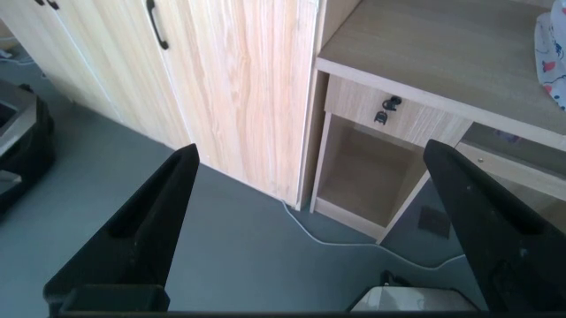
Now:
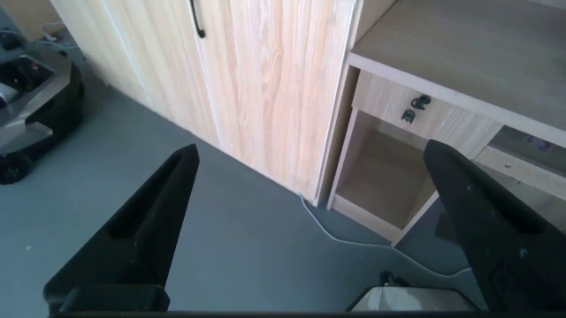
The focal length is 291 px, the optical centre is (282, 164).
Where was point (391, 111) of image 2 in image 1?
[364, 114]
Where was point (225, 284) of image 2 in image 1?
[211, 300]
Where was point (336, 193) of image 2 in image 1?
[317, 196]
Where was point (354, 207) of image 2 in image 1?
[336, 208]
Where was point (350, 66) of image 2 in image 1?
[319, 71]
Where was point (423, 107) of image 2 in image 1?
[394, 108]
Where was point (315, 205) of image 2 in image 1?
[298, 209]
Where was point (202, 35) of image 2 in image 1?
[166, 47]
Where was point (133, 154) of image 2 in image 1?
[105, 172]
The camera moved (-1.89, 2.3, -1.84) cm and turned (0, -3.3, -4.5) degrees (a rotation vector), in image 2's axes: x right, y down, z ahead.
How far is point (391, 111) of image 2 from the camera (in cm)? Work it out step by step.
In image 1: (364, 114)
Lens distortion: small
With the camera's turn undone = (364, 114) rotated by (0, 3.3, 4.5) degrees = (386, 120)
Disparity in y = 120 - 111 = 9 px, too small to triangulate
Depth by eye ≈ 64.8 cm
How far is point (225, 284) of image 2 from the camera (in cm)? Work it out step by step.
In image 1: (211, 300)
Lens distortion: small
With the camera's turn undone = (211, 300) rotated by (0, 3.3, 4.5) degrees = (218, 293)
Disparity in y = 293 - 284 = 9 px, too small to triangulate
Depth by eye ≈ 101.2 cm
